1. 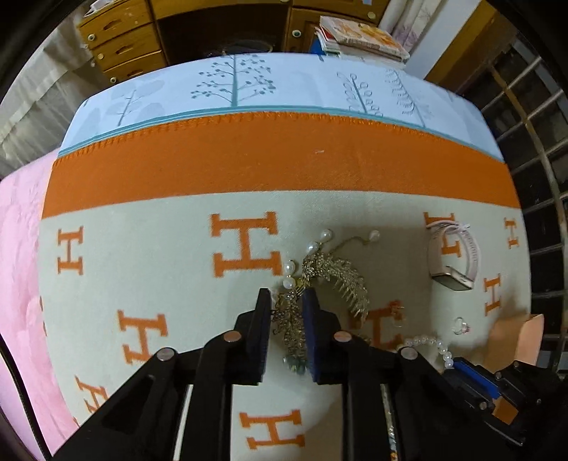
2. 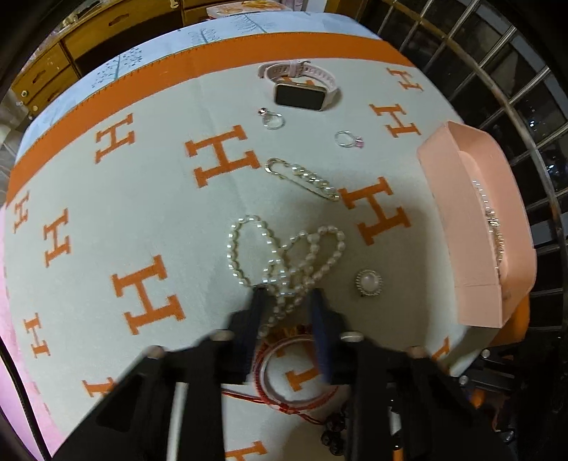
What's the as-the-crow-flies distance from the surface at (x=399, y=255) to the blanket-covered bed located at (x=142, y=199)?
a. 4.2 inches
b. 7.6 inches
b
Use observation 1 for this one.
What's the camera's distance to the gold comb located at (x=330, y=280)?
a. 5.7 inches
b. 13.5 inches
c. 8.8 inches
a
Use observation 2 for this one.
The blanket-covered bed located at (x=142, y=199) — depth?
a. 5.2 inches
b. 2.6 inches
a
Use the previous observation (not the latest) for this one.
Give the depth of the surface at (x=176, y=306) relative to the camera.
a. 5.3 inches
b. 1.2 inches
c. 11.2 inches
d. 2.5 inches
a
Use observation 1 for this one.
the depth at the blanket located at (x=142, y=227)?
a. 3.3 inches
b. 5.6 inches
b
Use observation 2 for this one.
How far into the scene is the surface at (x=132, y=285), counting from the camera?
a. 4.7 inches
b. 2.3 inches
a
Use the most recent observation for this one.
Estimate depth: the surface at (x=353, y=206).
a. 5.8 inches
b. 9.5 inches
a
